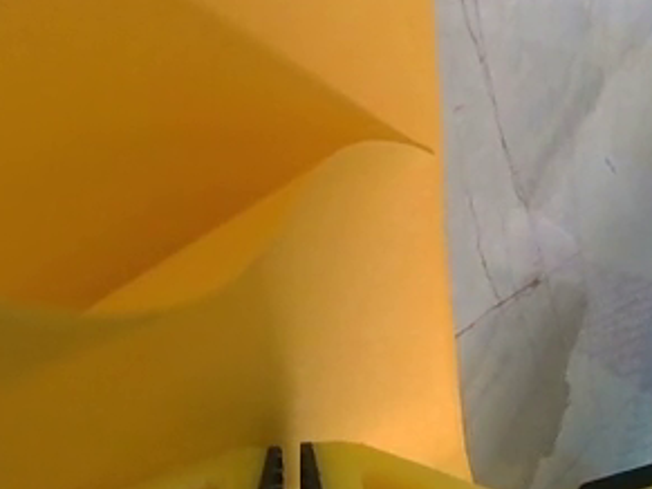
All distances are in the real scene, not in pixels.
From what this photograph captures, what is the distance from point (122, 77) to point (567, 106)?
2.99 inches

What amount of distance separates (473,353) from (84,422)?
0.07 m

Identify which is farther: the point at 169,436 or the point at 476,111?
the point at 476,111

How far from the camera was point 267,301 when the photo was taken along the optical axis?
84 millimetres

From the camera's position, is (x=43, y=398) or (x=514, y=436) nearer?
(x=43, y=398)

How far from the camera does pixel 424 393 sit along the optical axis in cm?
11.3

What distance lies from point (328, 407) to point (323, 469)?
1.6cm

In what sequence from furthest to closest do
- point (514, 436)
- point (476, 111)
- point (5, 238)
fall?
point (514, 436) > point (476, 111) > point (5, 238)

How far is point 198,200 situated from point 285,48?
15 mm

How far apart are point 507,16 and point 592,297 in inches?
2.53

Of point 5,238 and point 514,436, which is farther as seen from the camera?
point 514,436

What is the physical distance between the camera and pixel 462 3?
0.10m

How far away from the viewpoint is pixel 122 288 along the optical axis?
7.1 cm

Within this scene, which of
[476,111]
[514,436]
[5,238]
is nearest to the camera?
[5,238]

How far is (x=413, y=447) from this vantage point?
0.12m

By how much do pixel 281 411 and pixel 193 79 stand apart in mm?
38

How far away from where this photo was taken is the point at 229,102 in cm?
7.3

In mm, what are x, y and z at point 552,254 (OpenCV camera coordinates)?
(34, 1, 134)

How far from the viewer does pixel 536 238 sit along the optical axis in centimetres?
12.8

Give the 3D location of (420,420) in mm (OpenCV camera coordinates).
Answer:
(12, 22, 114)

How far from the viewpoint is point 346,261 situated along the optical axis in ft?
0.30

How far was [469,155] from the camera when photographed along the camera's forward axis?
0.350 feet

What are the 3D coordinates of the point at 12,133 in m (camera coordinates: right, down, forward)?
(-0.022, -0.008, 0.059)
